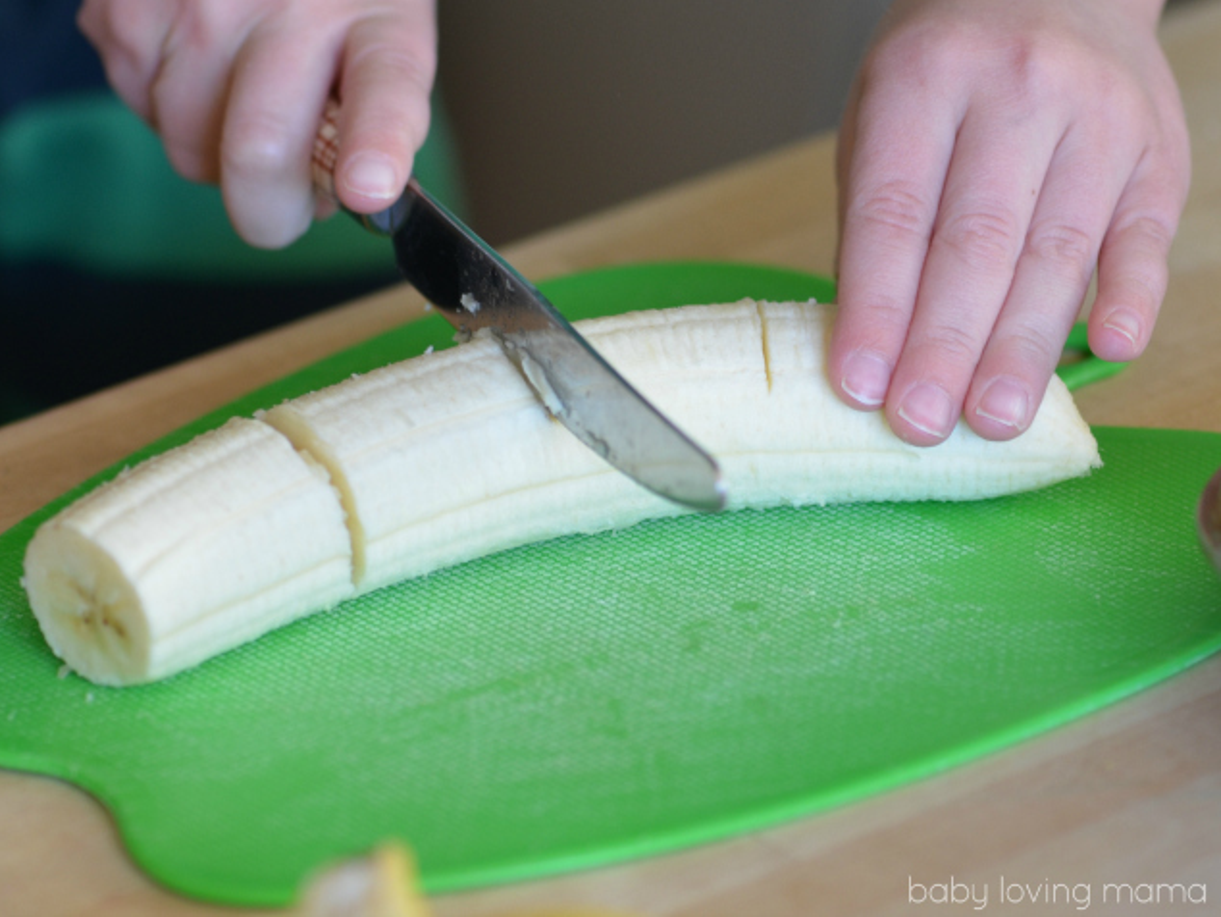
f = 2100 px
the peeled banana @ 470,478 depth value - 31.7 centimetres.
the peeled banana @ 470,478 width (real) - 3.0 centimetres.
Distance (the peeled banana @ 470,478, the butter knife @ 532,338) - 2.4 centimetres.
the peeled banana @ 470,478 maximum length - 15.8 centimetres.
